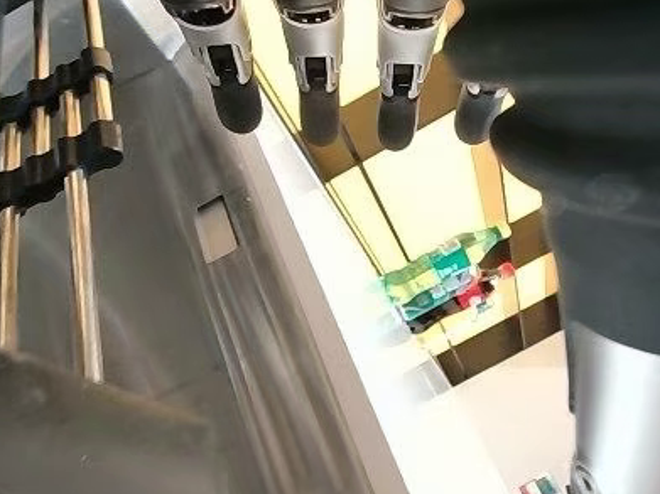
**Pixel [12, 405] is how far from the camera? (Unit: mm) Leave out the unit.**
93

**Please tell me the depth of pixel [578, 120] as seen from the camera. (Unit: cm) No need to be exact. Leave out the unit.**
6

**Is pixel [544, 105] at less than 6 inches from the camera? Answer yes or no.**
Yes

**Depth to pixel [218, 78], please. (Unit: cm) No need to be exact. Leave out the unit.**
15

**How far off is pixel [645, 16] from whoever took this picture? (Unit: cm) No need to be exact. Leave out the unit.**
5

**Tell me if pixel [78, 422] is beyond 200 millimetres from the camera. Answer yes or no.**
No

